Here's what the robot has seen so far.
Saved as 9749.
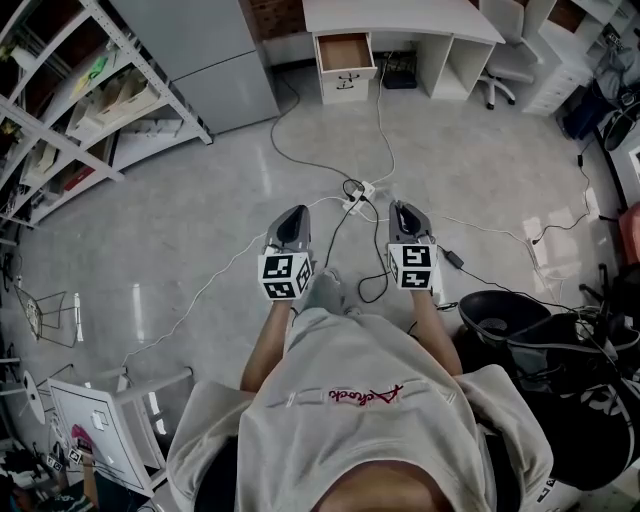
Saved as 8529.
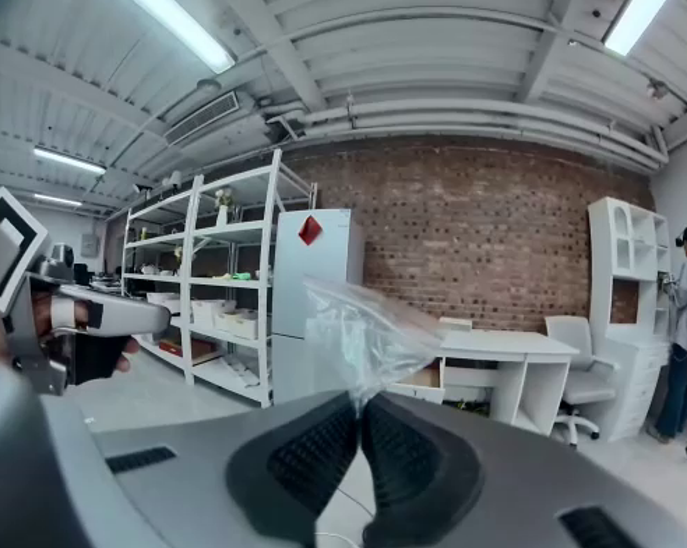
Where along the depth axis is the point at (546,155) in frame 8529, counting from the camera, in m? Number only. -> 1.36
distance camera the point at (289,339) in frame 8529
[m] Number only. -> 1.37
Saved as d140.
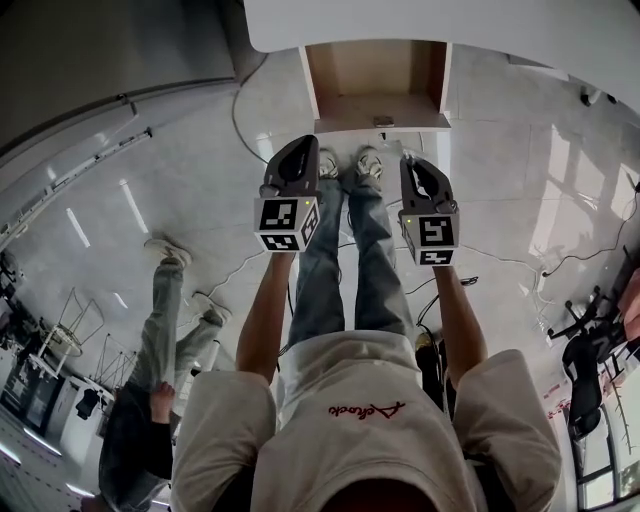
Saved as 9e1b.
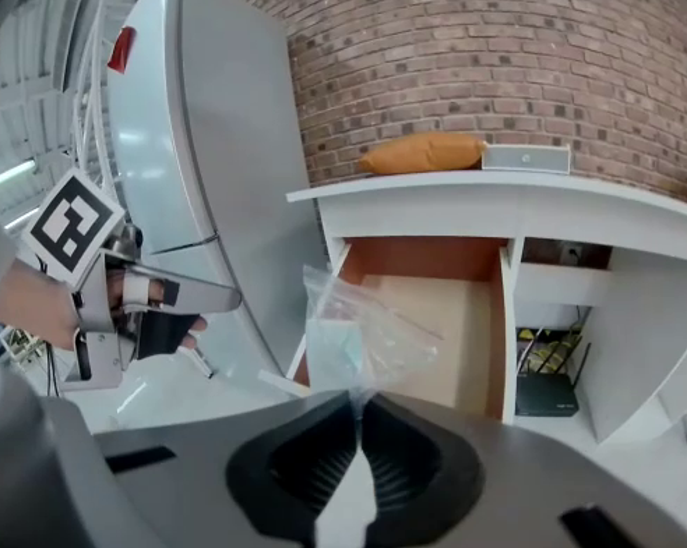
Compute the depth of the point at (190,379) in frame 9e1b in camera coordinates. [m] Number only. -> 1.00
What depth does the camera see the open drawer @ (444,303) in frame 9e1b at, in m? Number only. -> 0.38
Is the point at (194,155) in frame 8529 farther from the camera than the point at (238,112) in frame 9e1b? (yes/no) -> Yes.
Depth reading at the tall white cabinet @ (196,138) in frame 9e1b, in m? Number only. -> 0.42
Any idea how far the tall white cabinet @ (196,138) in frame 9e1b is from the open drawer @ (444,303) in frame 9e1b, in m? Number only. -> 0.68
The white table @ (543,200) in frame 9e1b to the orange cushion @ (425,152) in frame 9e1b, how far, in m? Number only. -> 0.44
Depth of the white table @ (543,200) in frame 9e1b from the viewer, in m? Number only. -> 0.19
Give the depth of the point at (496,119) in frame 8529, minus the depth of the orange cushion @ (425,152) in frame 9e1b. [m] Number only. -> 0.74
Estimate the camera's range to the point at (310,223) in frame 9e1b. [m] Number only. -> 0.91
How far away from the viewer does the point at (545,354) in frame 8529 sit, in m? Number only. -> 0.87
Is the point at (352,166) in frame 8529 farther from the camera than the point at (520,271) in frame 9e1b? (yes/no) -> Yes.
